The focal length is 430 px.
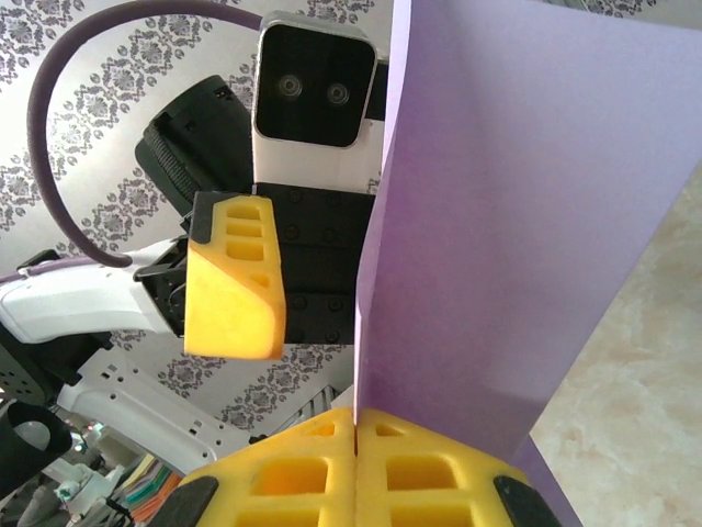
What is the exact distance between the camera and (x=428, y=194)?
0.304ft

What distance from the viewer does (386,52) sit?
26.29 inches

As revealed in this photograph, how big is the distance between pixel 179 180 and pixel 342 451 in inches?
8.39

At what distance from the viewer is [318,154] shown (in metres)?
0.18

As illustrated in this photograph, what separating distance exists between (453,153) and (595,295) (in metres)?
0.05

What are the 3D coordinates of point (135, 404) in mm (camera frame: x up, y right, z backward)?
(-135, -214, -425)

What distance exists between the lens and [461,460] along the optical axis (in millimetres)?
69

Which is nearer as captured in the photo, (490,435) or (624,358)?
(490,435)

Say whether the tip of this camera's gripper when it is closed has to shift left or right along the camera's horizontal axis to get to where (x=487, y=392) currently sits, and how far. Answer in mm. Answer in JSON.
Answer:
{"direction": "right", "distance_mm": 36}

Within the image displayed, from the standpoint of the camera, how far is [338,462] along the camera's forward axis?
6.8 centimetres

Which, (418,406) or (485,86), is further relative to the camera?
(418,406)

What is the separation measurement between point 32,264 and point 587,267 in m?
0.45

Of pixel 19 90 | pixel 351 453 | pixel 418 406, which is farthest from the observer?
pixel 19 90

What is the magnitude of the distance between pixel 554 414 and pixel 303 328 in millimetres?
344

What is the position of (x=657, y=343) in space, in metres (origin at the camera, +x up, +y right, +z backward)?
(-0.070, 0.288, -0.402)

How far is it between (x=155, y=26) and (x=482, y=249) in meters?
0.73

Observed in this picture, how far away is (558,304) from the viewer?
0.10 metres

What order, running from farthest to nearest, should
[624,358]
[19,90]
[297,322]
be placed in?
[19,90], [624,358], [297,322]

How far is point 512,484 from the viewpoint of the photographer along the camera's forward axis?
6.2cm

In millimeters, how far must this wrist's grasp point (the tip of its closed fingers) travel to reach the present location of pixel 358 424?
13

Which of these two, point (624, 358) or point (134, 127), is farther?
point (134, 127)

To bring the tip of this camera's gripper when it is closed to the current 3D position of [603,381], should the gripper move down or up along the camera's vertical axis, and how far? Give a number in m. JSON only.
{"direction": "down", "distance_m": 0.073}

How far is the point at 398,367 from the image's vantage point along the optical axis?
109 mm

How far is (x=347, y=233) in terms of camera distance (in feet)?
0.61

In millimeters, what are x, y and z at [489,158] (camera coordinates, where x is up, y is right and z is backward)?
(23, 29, -91)

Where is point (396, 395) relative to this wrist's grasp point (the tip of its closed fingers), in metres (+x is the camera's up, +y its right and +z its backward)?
(0.002, 0.011, -0.019)

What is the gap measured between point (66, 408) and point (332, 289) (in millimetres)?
366
